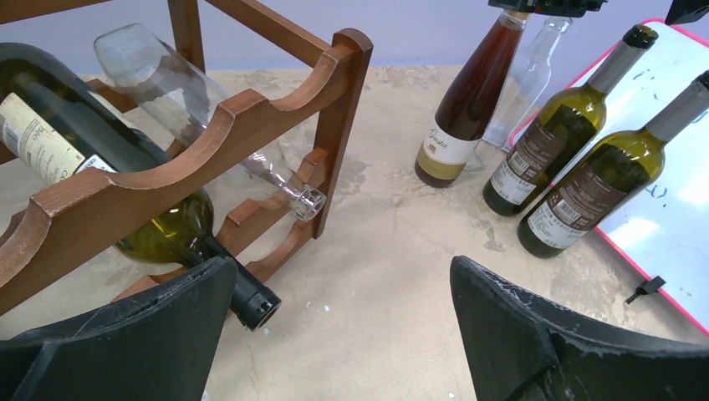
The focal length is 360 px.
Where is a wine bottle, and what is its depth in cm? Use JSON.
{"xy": [569, 120], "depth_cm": 43.6}
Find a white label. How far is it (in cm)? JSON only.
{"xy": [512, 188], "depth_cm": 52.5}
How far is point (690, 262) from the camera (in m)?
0.49
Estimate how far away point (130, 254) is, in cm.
25.0
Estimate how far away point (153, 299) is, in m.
0.10
